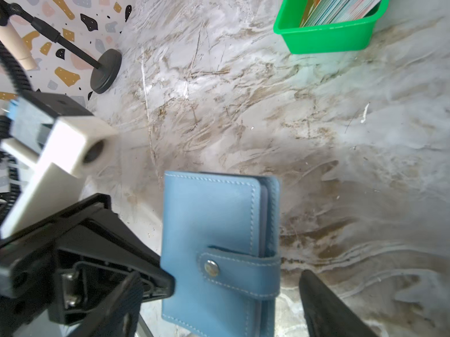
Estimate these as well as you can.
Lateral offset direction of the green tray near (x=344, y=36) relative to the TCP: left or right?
Right
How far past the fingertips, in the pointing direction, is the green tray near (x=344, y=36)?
15.5 cm
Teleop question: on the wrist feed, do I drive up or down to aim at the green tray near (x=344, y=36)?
Up
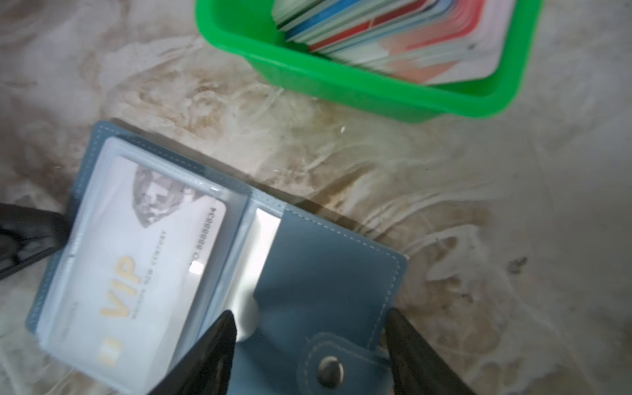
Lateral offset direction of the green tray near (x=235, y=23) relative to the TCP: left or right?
Left
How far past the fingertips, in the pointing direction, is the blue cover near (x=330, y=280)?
0.6 cm
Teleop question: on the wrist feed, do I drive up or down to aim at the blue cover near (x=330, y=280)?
Up
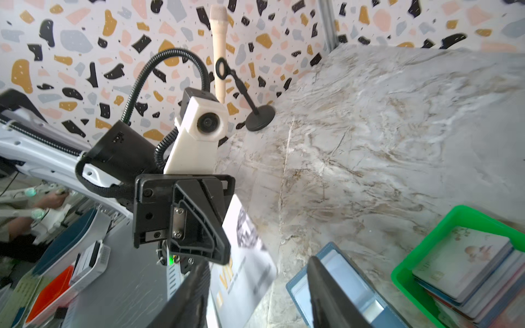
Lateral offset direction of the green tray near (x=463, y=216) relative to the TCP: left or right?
Right
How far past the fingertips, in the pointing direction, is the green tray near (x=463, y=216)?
11.9 cm
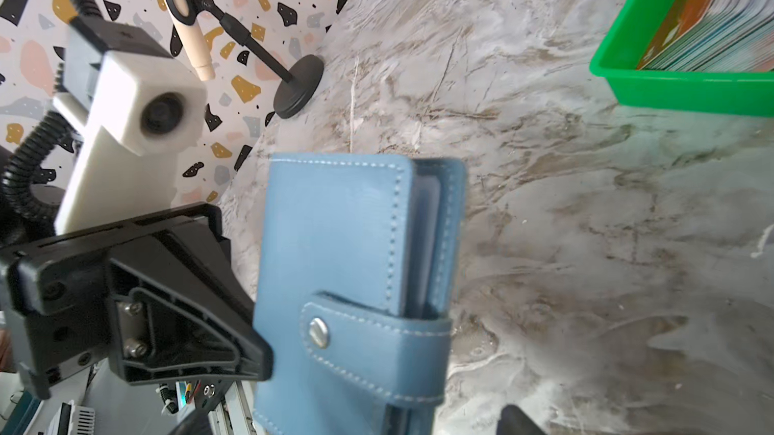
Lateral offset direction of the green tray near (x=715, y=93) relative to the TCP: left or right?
Right
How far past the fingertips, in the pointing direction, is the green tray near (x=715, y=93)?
13.1 cm
